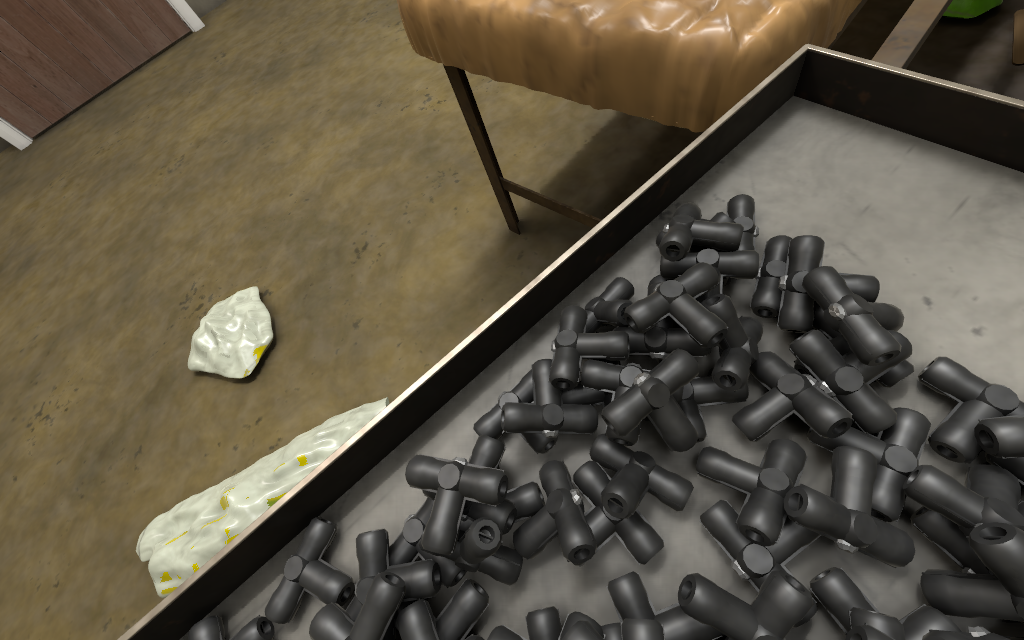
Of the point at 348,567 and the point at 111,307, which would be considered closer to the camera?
the point at 348,567

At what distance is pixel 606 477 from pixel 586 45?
0.357 metres

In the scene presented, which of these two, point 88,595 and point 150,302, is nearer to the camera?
point 88,595

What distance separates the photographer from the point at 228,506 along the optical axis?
647mm

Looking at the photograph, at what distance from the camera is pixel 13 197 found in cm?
156.8

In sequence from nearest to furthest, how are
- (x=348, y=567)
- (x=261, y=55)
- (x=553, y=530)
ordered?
(x=553, y=530), (x=348, y=567), (x=261, y=55)

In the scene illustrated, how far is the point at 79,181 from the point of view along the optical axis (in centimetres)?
149.0

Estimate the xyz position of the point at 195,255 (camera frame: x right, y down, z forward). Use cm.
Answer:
(-80.6, -16.4, 110.7)

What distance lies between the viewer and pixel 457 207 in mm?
942

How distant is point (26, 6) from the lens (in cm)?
158.8

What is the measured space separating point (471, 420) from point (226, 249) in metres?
1.150

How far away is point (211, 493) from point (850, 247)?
89.1 centimetres

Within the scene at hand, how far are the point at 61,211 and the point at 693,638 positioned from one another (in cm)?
204.3

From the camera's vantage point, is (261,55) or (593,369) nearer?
(593,369)

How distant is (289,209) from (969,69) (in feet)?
4.662

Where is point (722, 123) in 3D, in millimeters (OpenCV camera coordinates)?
(100, -94, 207)

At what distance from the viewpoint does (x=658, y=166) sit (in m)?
0.850

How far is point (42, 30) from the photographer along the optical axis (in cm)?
164.3

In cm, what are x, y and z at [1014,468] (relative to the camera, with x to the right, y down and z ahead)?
(15.3, 4.5, 13.3)

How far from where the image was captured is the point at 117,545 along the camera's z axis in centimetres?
75.5

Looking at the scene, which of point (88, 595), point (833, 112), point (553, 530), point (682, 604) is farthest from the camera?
point (88, 595)

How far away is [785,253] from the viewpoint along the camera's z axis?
184mm

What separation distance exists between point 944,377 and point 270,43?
6.921ft
